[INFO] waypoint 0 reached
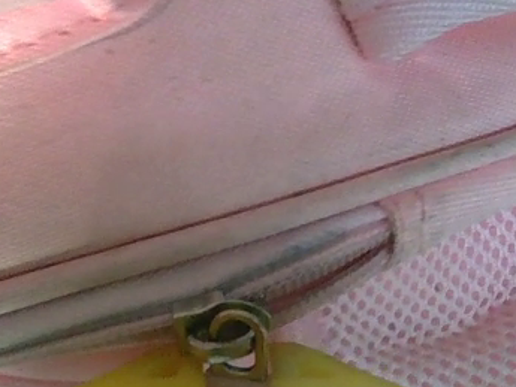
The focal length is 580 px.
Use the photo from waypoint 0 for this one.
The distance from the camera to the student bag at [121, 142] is 0.092m.
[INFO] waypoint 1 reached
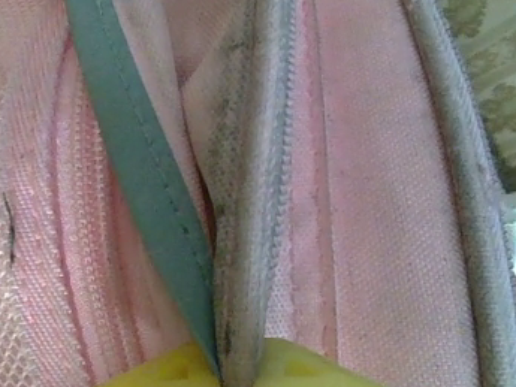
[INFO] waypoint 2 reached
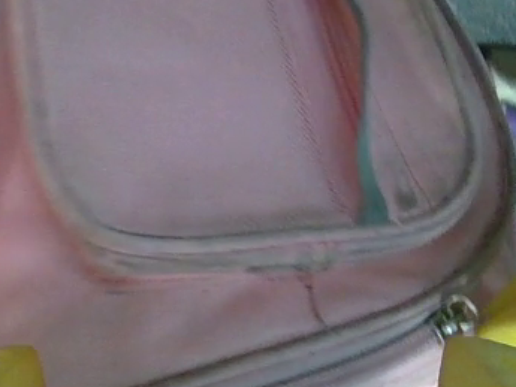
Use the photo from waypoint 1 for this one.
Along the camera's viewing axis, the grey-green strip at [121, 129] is 0.094m out.
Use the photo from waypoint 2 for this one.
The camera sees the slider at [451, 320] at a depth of 0.174m.
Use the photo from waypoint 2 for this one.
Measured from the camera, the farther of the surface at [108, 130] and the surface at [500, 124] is the surface at [500, 124].
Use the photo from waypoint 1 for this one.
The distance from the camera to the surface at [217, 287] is 0.083m.
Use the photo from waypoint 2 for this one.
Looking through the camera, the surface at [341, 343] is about 0.163m away.
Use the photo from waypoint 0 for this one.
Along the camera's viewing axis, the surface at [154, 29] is 0.093m out.
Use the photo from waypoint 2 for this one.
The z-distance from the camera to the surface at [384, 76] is 0.200m.
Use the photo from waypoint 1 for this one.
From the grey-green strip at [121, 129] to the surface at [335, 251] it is 0.047m.
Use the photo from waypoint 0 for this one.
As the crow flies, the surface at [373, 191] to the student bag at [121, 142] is 0.044m.
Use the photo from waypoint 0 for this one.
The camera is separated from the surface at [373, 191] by 0.102m.
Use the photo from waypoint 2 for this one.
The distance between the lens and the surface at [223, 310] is 0.155m.
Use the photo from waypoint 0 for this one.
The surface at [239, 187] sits 0.097m from the camera.
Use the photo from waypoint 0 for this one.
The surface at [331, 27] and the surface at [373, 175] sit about 0.027m from each other.
